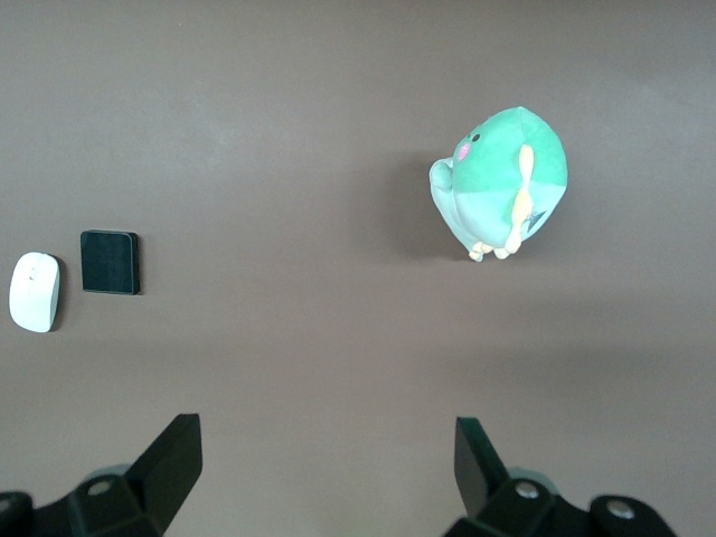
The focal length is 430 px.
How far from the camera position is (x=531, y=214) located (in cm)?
37.7

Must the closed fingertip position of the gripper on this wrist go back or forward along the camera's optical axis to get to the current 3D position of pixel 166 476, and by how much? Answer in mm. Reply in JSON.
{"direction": "back", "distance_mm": 41}

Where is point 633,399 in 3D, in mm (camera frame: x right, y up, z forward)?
(370, -176, 582)

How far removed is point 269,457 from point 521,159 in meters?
0.525

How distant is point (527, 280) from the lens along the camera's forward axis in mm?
565

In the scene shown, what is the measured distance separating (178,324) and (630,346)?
0.615m

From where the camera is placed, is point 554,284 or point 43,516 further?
point 554,284

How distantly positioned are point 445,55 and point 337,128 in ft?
0.521

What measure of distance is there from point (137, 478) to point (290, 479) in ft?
1.896

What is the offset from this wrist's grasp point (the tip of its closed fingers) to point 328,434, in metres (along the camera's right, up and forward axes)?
(-0.036, -0.175, 0.453)

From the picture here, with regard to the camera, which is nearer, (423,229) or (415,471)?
(423,229)

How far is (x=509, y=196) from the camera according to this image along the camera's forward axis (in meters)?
0.378

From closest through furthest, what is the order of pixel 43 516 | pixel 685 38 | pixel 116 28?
1. pixel 43 516
2. pixel 685 38
3. pixel 116 28

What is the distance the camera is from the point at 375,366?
1.956 feet

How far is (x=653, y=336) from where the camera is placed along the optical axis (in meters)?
0.567

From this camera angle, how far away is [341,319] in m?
0.588

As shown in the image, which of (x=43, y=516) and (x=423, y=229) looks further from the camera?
(x=423, y=229)

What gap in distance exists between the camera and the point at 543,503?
0.327ft

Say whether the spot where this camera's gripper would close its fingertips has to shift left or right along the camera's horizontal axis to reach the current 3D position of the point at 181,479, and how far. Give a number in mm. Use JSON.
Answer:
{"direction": "left", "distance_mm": 46}

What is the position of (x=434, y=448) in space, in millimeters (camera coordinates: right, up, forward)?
(104, -252, 611)

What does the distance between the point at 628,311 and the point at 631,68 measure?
0.991ft

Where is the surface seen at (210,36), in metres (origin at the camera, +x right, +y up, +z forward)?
(-0.188, 0.293, 0.538)

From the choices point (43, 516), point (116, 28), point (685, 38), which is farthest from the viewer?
point (116, 28)

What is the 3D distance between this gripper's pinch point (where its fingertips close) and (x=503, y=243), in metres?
0.292

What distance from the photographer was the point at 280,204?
568mm

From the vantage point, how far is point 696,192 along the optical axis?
536 mm

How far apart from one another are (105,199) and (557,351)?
0.642m
